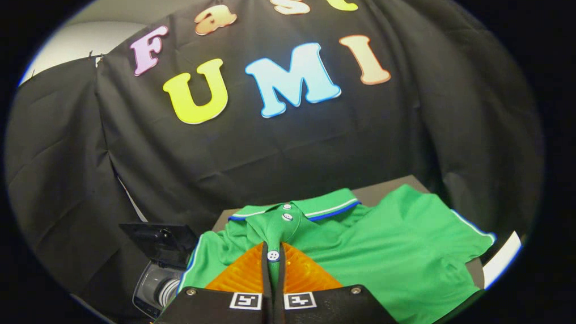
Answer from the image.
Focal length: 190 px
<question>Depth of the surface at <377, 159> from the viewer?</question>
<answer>The surface at <377, 159> has a depth from the camera of 778 mm.</answer>
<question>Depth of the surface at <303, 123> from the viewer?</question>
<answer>The surface at <303, 123> has a depth from the camera of 756 mm.</answer>
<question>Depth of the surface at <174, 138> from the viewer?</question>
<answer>The surface at <174, 138> has a depth from the camera of 753 mm.</answer>
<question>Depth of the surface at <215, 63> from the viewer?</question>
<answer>The surface at <215, 63> has a depth from the camera of 692 mm.</answer>
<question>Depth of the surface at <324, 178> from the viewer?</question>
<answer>The surface at <324, 178> has a depth from the camera of 823 mm.</answer>
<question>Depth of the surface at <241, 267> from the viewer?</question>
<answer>The surface at <241, 267> has a depth from the camera of 98 mm.</answer>
